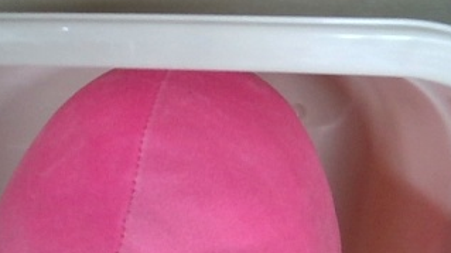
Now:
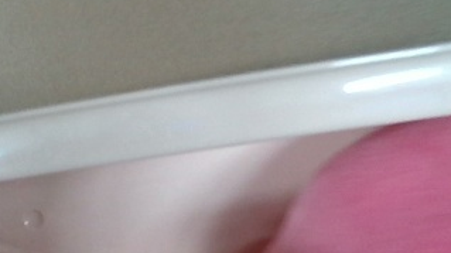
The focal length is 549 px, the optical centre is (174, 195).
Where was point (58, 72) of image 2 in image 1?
out of view
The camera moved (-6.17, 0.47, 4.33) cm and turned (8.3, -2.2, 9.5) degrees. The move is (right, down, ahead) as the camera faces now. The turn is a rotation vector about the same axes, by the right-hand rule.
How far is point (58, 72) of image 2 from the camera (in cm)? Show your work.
Match in image 1: out of view, so can't triangulate
Depth: about 24.3 cm
